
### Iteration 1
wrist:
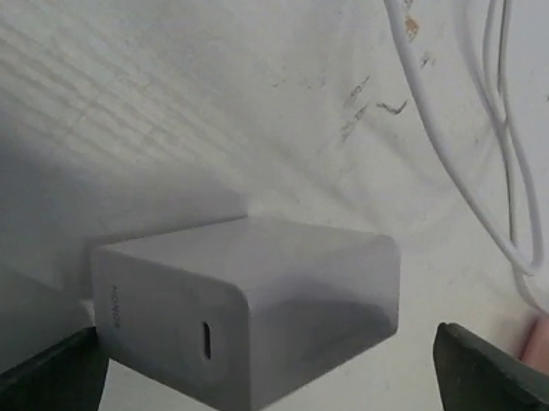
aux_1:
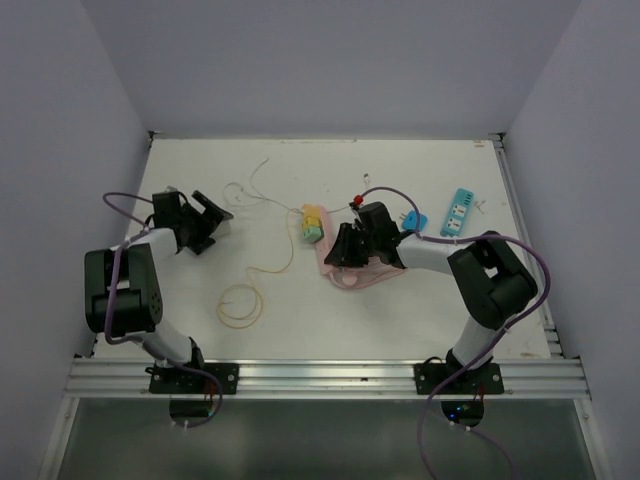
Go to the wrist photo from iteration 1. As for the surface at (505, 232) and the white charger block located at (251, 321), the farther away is the surface at (505, 232).
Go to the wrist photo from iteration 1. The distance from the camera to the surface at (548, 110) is 27.5 cm.

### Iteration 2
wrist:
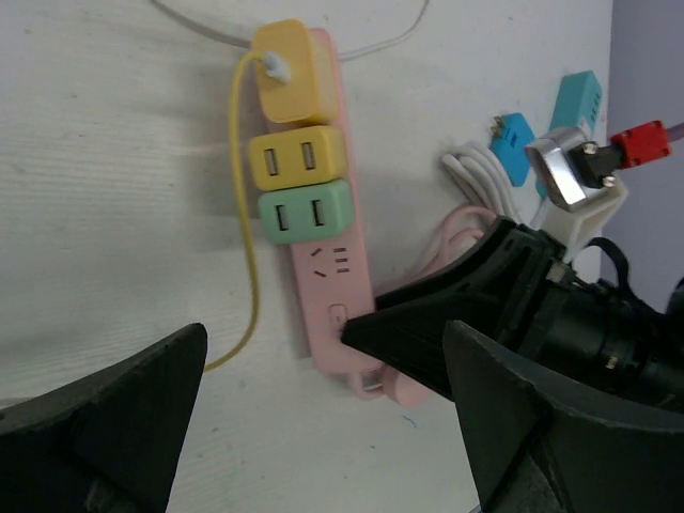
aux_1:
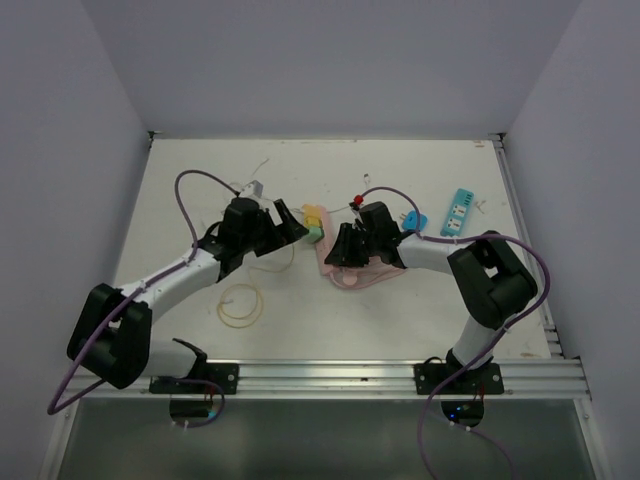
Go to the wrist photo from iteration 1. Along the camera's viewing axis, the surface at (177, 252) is 13.1 cm out.
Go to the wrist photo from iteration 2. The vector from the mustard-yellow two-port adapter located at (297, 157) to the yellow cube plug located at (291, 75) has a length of 3.6 cm.
